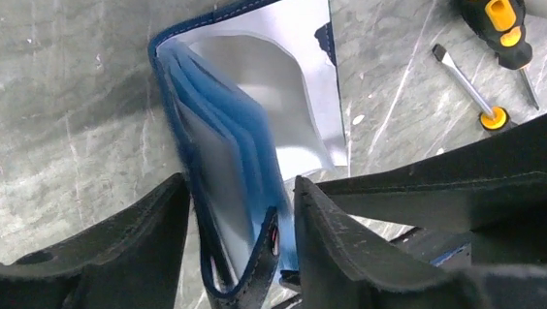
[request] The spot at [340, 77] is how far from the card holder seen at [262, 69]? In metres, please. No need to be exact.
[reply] 0.06
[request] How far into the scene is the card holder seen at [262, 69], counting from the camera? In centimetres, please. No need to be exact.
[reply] 19
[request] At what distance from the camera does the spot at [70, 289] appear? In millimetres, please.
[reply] 57
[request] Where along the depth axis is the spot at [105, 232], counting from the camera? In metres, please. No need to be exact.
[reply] 0.09
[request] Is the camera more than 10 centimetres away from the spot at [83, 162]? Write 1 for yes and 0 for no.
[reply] 1
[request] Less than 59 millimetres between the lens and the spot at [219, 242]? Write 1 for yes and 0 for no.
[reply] 0
